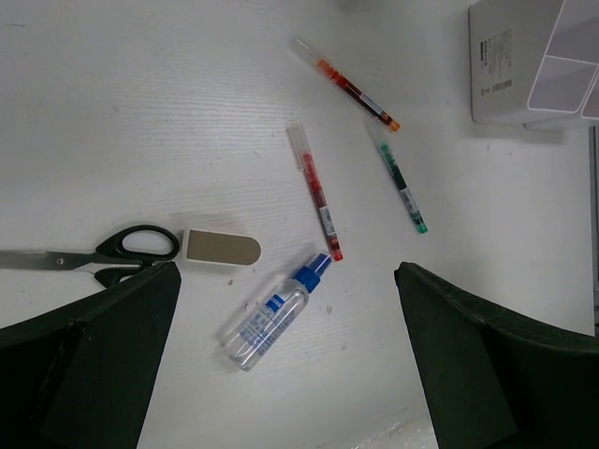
Rejecting the object shown higher in the frame, which of the scissors or the blue-capped bottle at pixel (256,334) would be chosen? the blue-capped bottle
Suppose the image is mirrored across its vertical midline. Is the scissors then right or left of centre? right
Cutting a strip off one side of this photo to lose the scissors but keep the blue-capped bottle at pixel (256,334), which side should I cut, right or left? left
